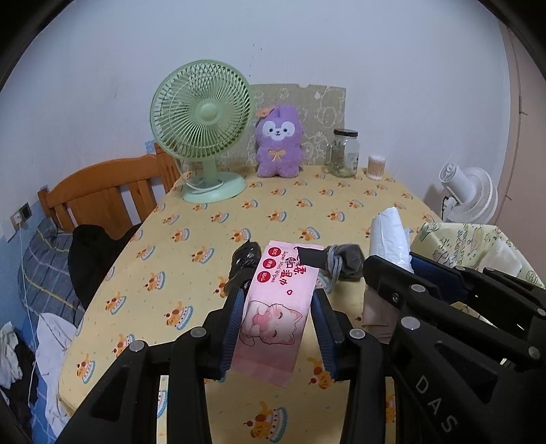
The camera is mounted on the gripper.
Q: Say which is more distant from the camera: the spot at (x=228, y=178) or the spot at (x=194, y=400).
A: the spot at (x=228, y=178)
Q: which one closer to camera, the spot at (x=322, y=188) or the spot at (x=177, y=355)?
A: the spot at (x=177, y=355)
Q: Along the viewing direction, how far away is the spot at (x=195, y=180)?
A: 51.3 centimetres
Q: Would you say the spot at (x=434, y=109) is behind the spot at (x=238, y=135), depth-wise, from the camera's view? Yes or no?
A: yes
